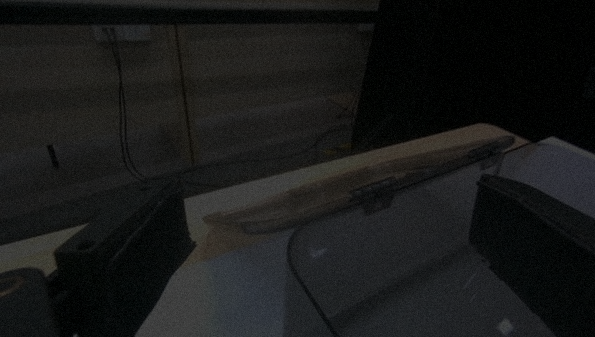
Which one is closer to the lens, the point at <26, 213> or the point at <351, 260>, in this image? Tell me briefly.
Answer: the point at <351, 260>
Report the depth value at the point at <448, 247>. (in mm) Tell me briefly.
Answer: Roughly 257 millimeters from the viewpoint.
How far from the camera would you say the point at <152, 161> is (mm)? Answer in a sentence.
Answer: That's 1470 millimeters.
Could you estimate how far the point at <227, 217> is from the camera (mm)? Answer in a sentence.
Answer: Its depth is about 287 millimeters.
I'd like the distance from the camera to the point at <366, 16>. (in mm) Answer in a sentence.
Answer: It's about 1068 millimeters away.
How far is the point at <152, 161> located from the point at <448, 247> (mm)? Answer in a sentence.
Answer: The distance is about 1476 millimeters.
